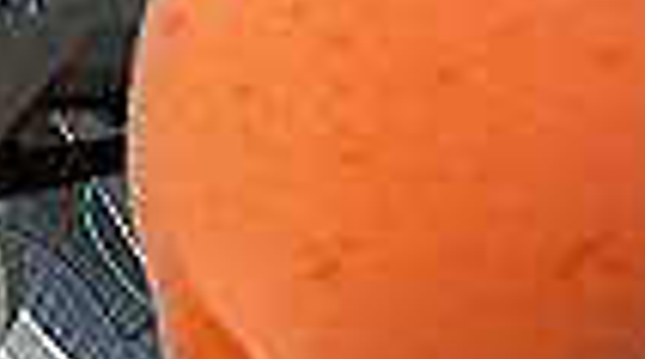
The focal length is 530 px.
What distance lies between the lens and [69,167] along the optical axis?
0.757 feet

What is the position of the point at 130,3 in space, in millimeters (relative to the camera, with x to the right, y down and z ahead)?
(-208, -192, 556)

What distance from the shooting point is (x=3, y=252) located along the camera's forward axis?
0.61m

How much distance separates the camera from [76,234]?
3.135 feet

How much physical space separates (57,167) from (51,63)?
46mm

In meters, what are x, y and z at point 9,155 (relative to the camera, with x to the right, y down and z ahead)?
(-0.129, -0.010, 0.205)

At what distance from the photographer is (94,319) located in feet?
3.20

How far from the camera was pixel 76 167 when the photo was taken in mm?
234

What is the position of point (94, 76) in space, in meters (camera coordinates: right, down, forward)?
(-0.108, -0.049, 0.240)

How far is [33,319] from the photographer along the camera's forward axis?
3.466ft

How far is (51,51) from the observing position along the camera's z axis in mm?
215

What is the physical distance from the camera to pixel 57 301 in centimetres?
100.6

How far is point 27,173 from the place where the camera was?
0.689 ft
